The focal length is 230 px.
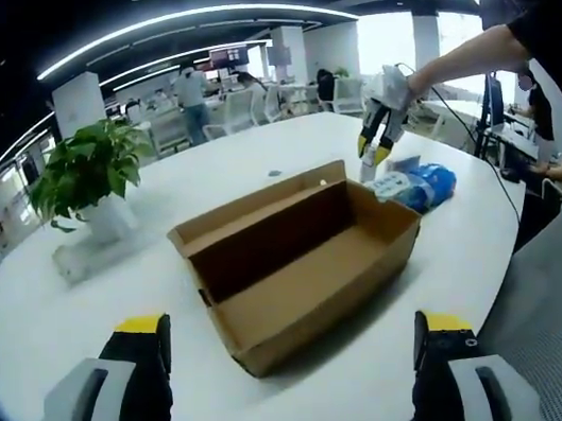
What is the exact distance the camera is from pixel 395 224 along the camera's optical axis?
0.32m

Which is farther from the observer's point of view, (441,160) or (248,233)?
(441,160)

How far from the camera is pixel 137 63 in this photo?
4.18m

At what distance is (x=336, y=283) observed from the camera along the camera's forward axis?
0.31 meters

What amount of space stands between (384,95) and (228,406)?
499mm

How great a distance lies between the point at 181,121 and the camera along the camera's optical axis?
281.9 centimetres

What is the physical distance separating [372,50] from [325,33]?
1628 millimetres

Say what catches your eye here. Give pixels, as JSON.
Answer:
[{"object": "white table", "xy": [33, 322]}]

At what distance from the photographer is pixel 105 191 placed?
0.40 meters

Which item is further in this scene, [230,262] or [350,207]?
[350,207]

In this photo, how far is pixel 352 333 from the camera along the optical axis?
0.802 ft

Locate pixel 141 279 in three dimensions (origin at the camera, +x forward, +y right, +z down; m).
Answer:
(0.359, -0.268, 0.129)

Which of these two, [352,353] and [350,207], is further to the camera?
[350,207]

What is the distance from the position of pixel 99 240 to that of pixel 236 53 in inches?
137.40

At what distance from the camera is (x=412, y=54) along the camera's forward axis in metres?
3.58

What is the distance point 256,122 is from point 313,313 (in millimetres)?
2727

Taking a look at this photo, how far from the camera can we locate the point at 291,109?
4.27 metres

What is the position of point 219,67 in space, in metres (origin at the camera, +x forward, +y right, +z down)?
(2.841, -0.944, -2.180)
